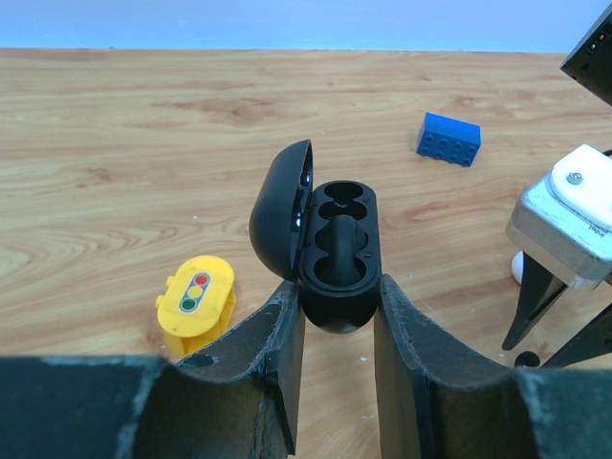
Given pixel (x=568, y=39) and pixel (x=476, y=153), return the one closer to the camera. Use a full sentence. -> Pixel (x=568, y=39) and pixel (x=476, y=153) differ in depth, and the closer of them is pixel (x=476, y=153).
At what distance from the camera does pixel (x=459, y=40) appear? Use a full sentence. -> Pixel (x=459, y=40) has a depth from the camera of 67.6 cm.
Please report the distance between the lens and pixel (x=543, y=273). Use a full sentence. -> The distance between the lens and pixel (x=543, y=273) is 21.6 cm.
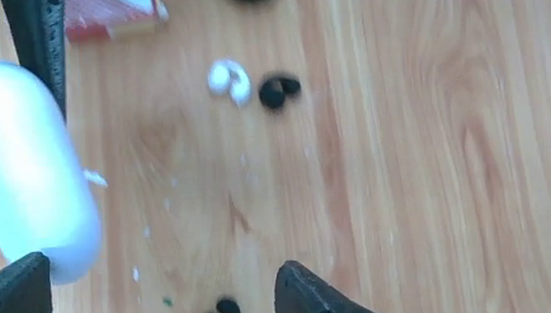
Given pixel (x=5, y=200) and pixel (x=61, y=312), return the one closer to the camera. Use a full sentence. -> Pixel (x=5, y=200) and pixel (x=61, y=312) differ in depth, and the closer of them is pixel (x=5, y=200).
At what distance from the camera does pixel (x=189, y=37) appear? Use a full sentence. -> Pixel (x=189, y=37) has a depth from the camera of 35.2 cm.
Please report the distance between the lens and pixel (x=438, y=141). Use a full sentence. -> The distance between the lens and pixel (x=438, y=141) is 37.0 cm.
